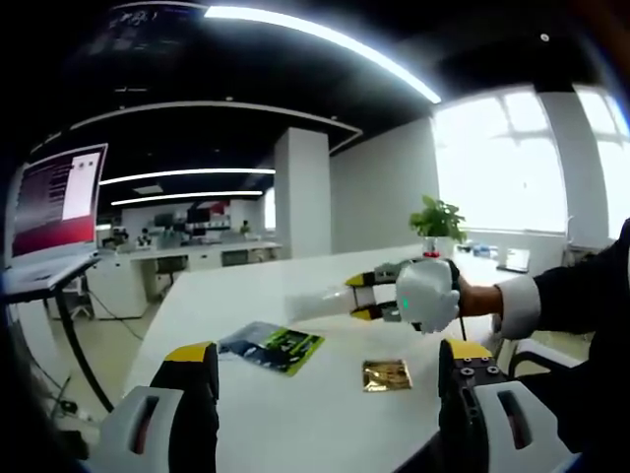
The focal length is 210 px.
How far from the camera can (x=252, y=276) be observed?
0.841m

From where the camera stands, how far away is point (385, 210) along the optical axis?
129.51 inches

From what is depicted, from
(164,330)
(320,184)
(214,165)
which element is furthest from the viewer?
(214,165)

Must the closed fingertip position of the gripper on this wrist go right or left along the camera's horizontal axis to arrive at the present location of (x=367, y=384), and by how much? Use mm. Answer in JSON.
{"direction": "right", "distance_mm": 57}

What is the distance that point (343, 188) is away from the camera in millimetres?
4230

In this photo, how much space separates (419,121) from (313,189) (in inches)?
80.78

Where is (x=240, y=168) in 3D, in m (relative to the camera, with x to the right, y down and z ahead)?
(-2.096, -1.976, 4.669)

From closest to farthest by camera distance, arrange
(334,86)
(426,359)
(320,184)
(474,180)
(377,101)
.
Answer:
(426,359)
(474,180)
(334,86)
(377,101)
(320,184)

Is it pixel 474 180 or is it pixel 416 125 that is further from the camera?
pixel 416 125

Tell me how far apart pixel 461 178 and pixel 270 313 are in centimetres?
269.4

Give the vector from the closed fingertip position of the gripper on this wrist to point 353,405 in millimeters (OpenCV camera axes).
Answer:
(35, 125, 59)

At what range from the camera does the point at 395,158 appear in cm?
298.3

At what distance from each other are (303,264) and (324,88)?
251.0cm

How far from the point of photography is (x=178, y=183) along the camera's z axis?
438.4 centimetres

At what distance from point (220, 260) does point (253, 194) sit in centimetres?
364.6

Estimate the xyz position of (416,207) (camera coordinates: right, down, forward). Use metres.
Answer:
(1.329, -0.583, 2.760)

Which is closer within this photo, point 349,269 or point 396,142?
point 349,269

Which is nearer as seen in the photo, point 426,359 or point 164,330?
point 426,359

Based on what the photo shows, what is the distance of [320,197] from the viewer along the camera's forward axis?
343.0cm

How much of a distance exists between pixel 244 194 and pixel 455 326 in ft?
19.099

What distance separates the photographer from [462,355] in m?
0.071

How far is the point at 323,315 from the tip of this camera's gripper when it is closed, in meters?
0.255

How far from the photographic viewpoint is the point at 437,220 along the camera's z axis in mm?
1064

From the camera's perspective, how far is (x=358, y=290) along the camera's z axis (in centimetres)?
35.8

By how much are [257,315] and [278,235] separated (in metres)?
3.264

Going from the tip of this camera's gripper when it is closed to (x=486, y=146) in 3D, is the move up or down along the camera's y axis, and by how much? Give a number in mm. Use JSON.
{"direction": "up", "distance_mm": 1277}

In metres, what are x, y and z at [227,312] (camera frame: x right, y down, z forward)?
(-0.234, 0.157, 0.452)
